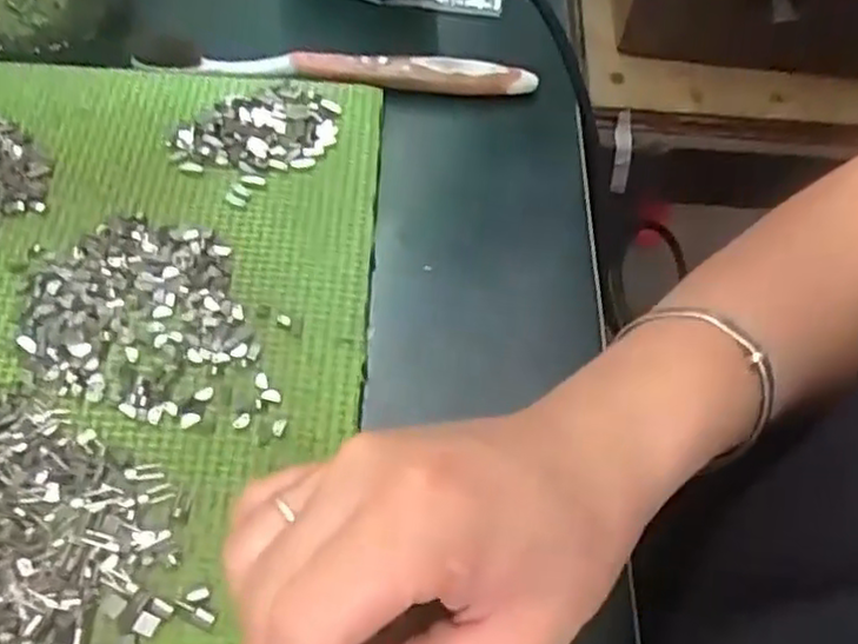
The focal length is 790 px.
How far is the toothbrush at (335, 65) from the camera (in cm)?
35.6
